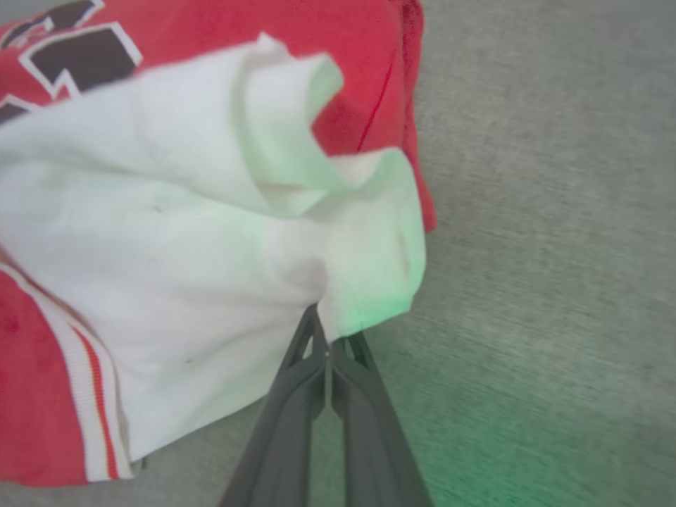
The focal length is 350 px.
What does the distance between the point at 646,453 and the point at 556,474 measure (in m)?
0.025

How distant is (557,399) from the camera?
0.099 m

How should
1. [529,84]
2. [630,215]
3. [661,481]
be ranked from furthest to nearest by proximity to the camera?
[529,84] → [630,215] → [661,481]

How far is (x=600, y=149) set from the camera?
0.122m

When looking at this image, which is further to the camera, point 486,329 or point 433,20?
point 433,20

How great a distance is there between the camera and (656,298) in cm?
10.4

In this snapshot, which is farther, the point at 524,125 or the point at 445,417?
the point at 524,125

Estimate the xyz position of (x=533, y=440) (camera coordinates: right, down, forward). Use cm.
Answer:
(5.4, 5.1, 9.7)

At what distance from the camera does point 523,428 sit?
0.321 feet

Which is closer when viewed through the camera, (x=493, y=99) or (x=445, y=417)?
(x=445, y=417)

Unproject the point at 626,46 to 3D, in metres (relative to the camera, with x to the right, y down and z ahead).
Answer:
(0.116, -0.084, 0.139)

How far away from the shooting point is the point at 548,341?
104mm

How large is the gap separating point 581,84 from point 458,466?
0.141 meters

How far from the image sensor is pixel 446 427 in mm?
100

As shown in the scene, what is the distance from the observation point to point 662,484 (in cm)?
9.1

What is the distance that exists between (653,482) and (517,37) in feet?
0.523

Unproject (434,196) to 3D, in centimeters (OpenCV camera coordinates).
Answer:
(3.3, -2.0, 12.1)

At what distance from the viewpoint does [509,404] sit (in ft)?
0.327

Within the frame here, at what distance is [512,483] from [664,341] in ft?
0.196

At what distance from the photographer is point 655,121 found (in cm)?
12.4

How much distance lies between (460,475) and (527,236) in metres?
0.073

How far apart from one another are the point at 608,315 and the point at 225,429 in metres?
0.119

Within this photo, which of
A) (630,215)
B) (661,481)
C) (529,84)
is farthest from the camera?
(529,84)
